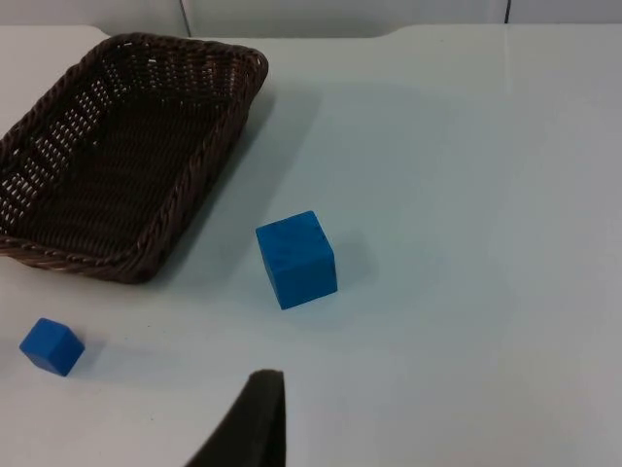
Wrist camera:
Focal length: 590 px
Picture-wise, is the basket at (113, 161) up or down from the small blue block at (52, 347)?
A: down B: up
B

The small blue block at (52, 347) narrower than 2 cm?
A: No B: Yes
A

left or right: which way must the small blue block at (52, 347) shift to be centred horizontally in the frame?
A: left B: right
B

